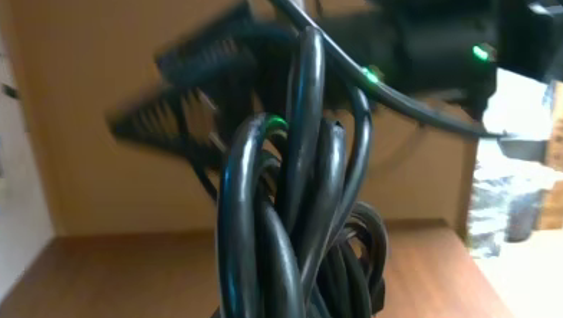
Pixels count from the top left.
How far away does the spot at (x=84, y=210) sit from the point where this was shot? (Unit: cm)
approx. 94.1 cm
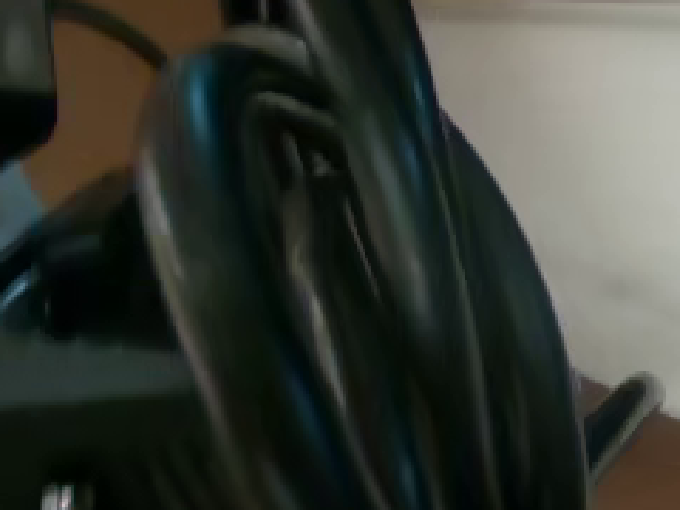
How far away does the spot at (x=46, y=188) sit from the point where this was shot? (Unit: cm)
approx. 94.5 cm
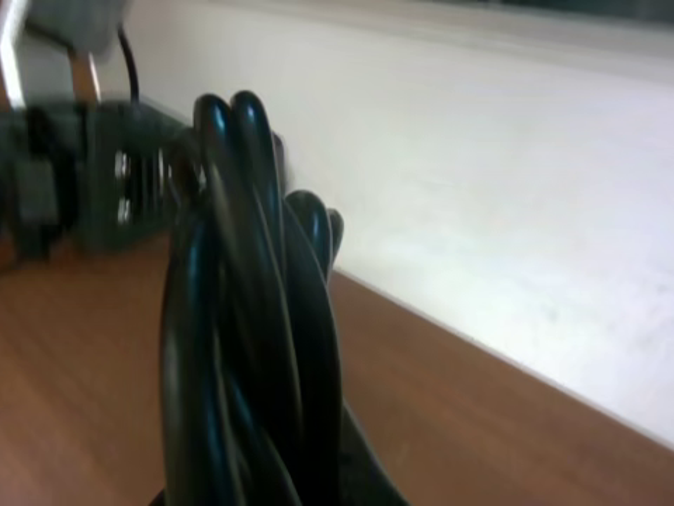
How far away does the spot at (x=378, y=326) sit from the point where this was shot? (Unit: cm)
approx. 65.2 cm
